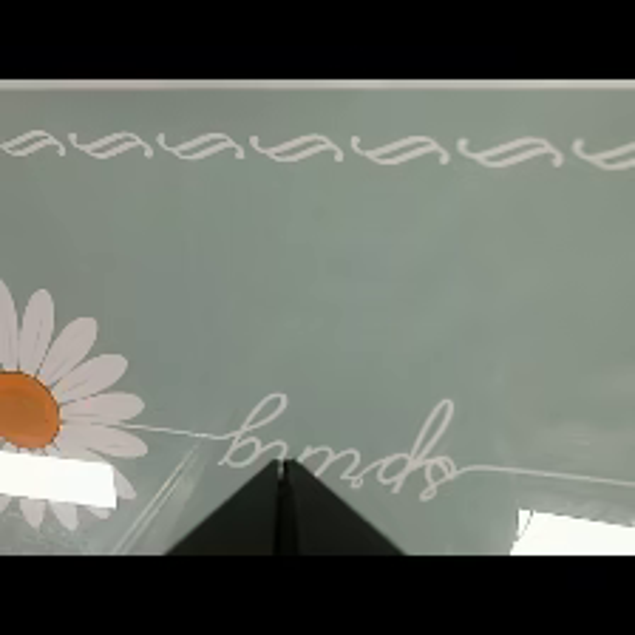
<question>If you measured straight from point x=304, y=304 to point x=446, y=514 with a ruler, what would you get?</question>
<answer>10.6 centimetres</answer>
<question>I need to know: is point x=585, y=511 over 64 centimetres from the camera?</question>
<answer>No</answer>
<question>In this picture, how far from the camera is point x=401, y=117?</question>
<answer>22.5 centimetres</answer>
